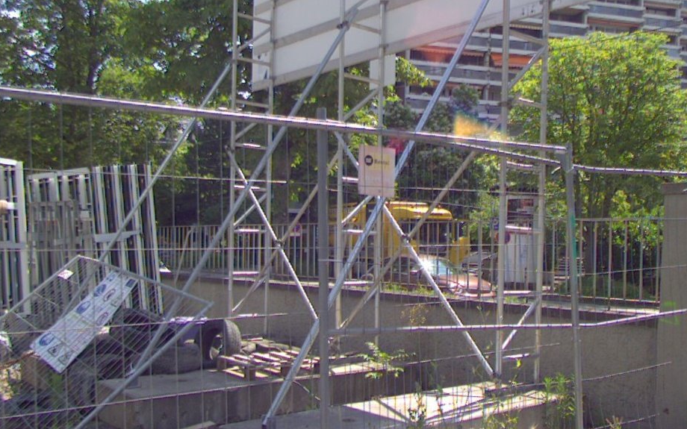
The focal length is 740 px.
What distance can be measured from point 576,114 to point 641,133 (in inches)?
97.4

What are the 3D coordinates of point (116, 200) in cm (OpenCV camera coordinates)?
(-303, -18, 997)

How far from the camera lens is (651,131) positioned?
27.8 meters

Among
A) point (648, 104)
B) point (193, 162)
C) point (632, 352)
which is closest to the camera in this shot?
point (632, 352)

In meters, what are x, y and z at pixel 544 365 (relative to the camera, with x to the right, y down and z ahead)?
(1.76, 1.27, 6.41)

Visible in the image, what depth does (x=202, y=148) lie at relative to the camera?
216 ft

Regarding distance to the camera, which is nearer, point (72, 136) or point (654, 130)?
point (72, 136)

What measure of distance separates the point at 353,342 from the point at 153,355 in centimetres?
334

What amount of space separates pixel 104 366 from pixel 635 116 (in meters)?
27.9

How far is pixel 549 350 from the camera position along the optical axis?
6.39 metres

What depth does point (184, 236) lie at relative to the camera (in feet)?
38.6

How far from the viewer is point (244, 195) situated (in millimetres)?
6633

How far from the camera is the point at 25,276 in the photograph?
10.1 metres

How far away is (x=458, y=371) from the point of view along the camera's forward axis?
715 centimetres

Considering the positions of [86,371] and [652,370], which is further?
[86,371]

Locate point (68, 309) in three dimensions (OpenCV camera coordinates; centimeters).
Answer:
(-266, 88, 713)

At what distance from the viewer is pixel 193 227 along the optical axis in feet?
38.4

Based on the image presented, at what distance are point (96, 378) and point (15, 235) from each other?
427 cm

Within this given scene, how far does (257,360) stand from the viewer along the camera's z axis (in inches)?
256

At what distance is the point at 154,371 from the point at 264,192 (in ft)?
34.3

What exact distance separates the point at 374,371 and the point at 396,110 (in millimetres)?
46555

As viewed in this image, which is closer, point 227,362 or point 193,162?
point 227,362

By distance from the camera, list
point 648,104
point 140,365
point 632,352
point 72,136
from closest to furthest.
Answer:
point 632,352, point 140,365, point 72,136, point 648,104
